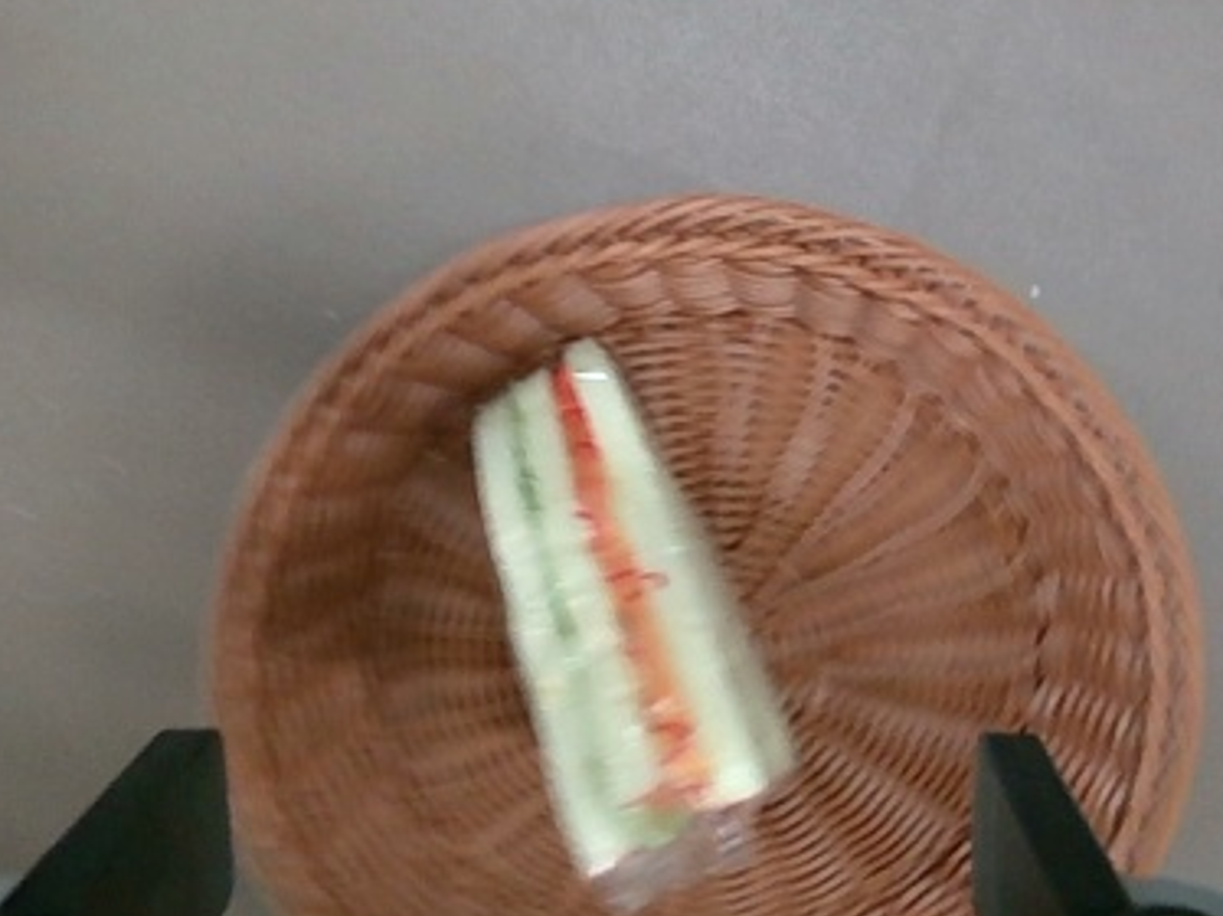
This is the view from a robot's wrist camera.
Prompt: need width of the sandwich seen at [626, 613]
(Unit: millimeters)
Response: My estimate is 58 millimeters.

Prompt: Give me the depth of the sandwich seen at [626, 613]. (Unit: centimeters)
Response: The sandwich seen at [626, 613] sits about 32.6 centimeters away.

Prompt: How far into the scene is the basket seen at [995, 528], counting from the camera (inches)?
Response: 16.1 inches.

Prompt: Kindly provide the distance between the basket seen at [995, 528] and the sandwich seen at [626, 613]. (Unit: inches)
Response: 5.6 inches or so.

